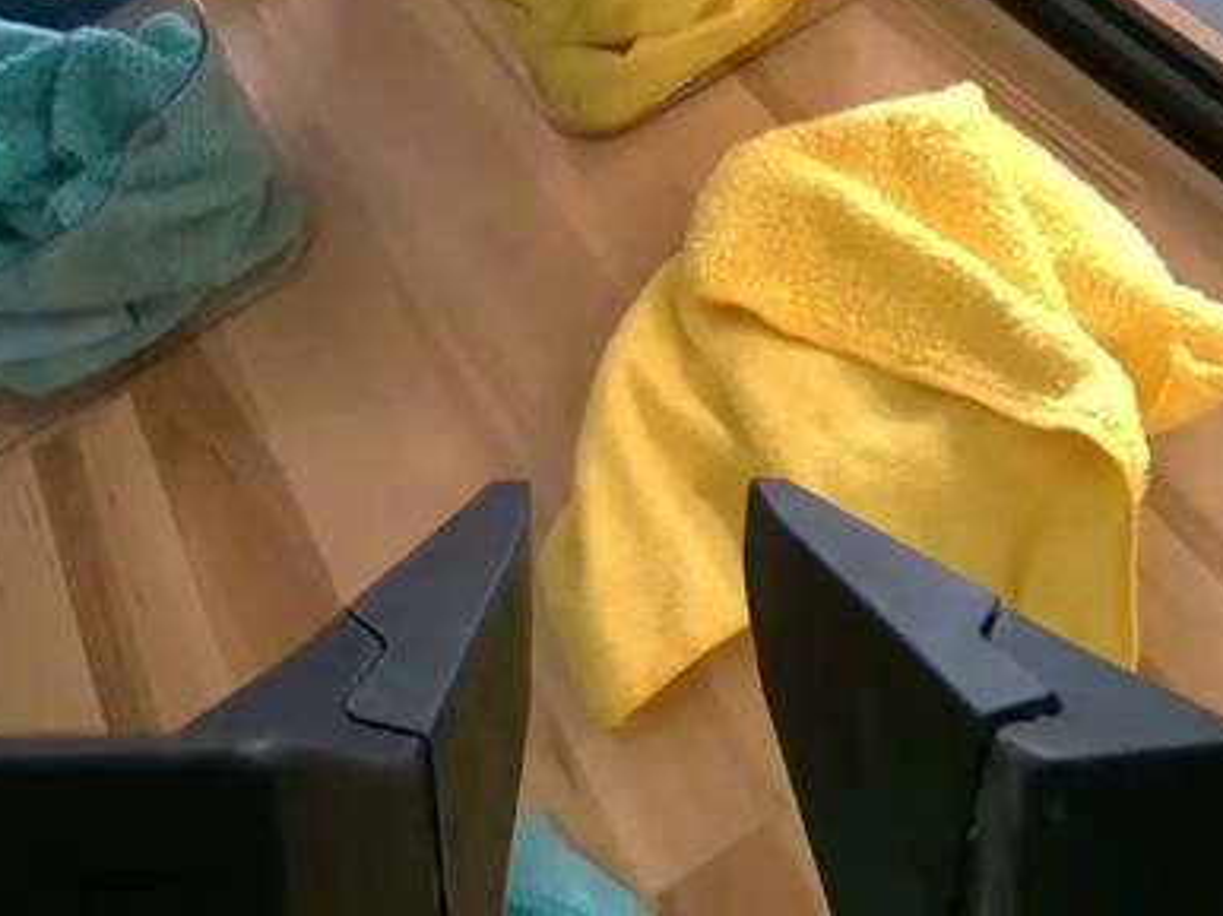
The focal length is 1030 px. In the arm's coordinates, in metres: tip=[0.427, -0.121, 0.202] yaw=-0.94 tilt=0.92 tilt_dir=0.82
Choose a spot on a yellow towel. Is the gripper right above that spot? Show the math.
Yellow towel: pixel (920, 343)
Where the gripper would land: (776, 790)
Error right in the picture ≈ 0.057 m
Error up in the picture ≈ 0.119 m
Picture right, in the arm's axes = (cos(yaw), sin(yaw)) = (cos(-0.94), sin(-0.94)) = (0.590, -0.808)
Picture up, in the arm's axes = (-sin(yaw), cos(yaw)) = (0.808, 0.590)
Move = error right * picture right + error up * picture up = 0.057 * (0.590, -0.808) + 0.119 * (0.808, 0.590) = (0.130, 0.024) m
Target = tip + move = (0.427, -0.121) + (0.130, 0.024) = (0.557, -0.097) m
Distance to move = sqrt(0.130^2 + 0.024^2) = 0.132 m
Lined up (within 0.02 m)? 0.132 >= 0.02, so no
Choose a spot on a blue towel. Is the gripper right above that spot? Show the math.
Blue towel: pixel (33, 191)
Where the gripper would land: (776, 790)
Error right in the picture ≈ -0.227 m
Error up in the picture ≈ 0.186 m
Picture right, in the arm's axes = (cos(yaw), sin(yaw)) = (cos(-0.94), sin(-0.94)) = (0.590, -0.808)
Picture up, in the arm's axes = (-sin(yaw), cos(yaw)) = (0.808, 0.590)
Move = error right * picture right + error up * picture up = -0.227 * (0.590, -0.808) + 0.186 * (0.808, 0.590) = (0.016, 0.293) m
Target = tip + move = (0.427, -0.121) + (0.016, 0.293) = (0.443, 0.172) m
Distance to move = sqrt(0.016^2 + 0.293^2) = 0.293 m
Lined up (within 0.02 m)? 0.293 >= 0.02, so no
